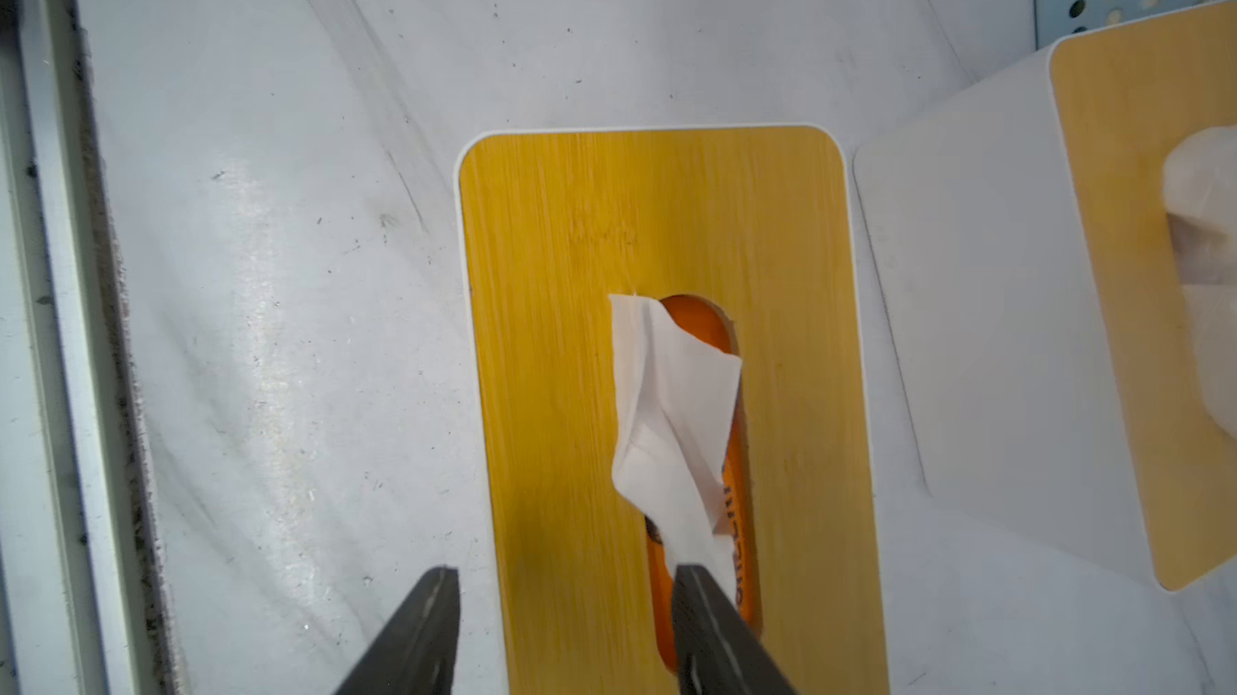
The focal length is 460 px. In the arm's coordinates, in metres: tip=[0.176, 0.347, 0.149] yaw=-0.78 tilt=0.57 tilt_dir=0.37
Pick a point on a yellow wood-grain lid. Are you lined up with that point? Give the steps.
Yellow wood-grain lid: at (552, 343)
Going straight down, the gripper lands at: (537, 526)
Gap right in the picture: about 0.004 m
Gap up in the picture: about 0.049 m
Picture right, in the arm's axes = (cos(yaw), sin(yaw)) = (cos(-0.78), sin(-0.78)) = (0.711, -0.703)
Picture up, in the arm's axes = (-sin(yaw), cos(yaw)) = (0.703, 0.711)
Move = gap right * picture right + gap up * picture up = 0.004 * (0.711, -0.703) + 0.049 * (0.703, 0.711) = (0.037, 0.032) m
Target = tip + move = (0.176, 0.347) + (0.037, 0.032) = (0.213, 0.379) m
Distance to move = sqrt(0.037^2 + 0.032^2) = 0.049 m
Lined up (within 0.02 m)? 0.049 >= 0.02, so no
